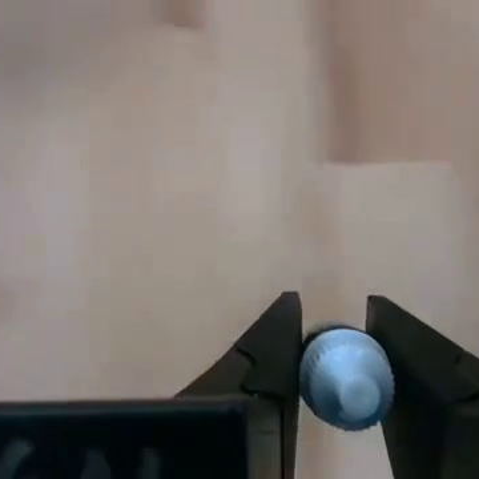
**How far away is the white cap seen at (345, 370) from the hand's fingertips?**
~38 millimetres

